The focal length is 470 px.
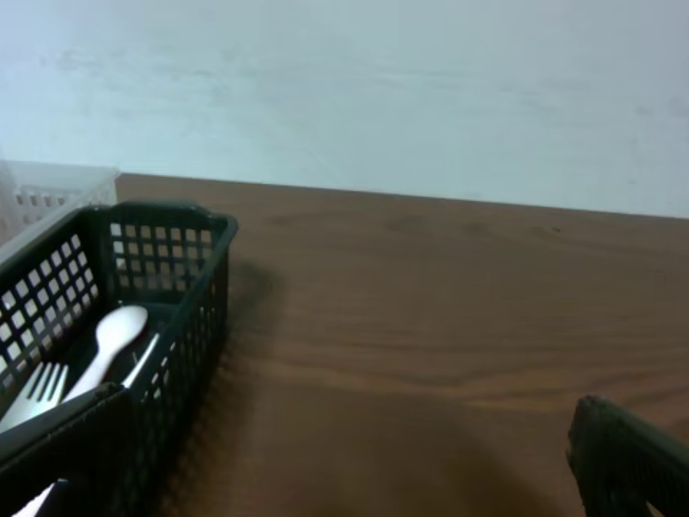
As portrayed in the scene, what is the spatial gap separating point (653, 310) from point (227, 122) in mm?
505

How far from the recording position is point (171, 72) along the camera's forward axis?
55.7cm

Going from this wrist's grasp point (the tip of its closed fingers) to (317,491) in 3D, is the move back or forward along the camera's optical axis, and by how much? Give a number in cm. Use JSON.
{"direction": "forward", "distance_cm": 16.5}

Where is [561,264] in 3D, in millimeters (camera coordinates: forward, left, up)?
(478, -225, -7)

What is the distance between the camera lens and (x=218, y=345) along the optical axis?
35.8cm

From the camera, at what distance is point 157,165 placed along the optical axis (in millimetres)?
627

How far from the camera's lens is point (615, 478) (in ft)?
0.262

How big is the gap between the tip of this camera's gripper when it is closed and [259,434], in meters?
0.216

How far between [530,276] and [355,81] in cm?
29.0

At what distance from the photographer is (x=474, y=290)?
17.06 inches

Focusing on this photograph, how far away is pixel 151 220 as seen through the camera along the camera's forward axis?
14.02 inches

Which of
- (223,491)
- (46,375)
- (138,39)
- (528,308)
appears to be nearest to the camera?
(223,491)

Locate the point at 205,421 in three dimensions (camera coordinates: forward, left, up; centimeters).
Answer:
(29.7, 8.8, -10.4)

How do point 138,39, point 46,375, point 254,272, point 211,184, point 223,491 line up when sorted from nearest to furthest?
point 223,491, point 46,375, point 254,272, point 138,39, point 211,184

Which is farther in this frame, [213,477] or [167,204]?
[167,204]

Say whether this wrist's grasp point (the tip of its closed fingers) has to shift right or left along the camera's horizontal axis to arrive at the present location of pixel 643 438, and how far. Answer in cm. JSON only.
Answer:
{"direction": "right", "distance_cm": 4.7}

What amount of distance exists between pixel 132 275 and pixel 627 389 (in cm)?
38.9

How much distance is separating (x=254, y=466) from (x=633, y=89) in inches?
21.07

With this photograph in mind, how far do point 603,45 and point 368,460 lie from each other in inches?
18.91

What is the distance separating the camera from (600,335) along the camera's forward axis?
0.385m

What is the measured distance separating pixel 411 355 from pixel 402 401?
1.85 inches

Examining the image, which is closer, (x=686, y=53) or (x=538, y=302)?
(x=538, y=302)

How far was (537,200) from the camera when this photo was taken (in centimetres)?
58.8

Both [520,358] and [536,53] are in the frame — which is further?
[536,53]

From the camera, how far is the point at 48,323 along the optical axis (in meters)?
0.317

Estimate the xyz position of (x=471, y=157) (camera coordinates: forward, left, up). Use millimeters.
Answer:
(567, -155, 124)

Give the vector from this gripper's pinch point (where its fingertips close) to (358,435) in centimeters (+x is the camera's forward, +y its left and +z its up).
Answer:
(19.8, -0.8, -7.7)
